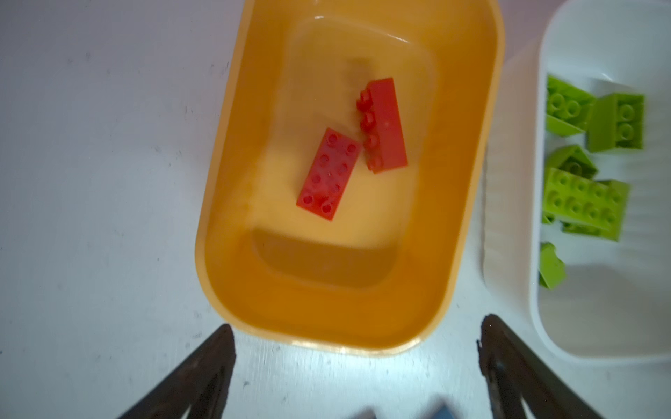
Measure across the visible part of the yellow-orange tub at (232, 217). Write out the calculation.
Real span: about 16.4 cm
Edges: (216, 137), (476, 188)
Span in pixels = sqrt((476 - 216)^2 + (188 - 137)^2) = 265 px
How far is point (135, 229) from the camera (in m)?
0.195
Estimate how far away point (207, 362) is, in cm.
7.7
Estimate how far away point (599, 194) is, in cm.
18.5
